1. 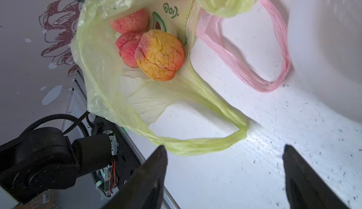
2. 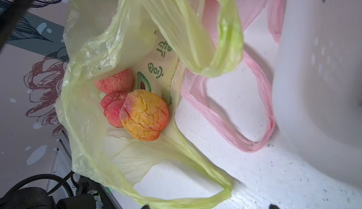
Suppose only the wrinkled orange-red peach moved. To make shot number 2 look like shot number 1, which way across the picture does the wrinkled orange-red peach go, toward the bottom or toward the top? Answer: toward the top
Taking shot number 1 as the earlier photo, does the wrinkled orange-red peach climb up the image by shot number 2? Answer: no
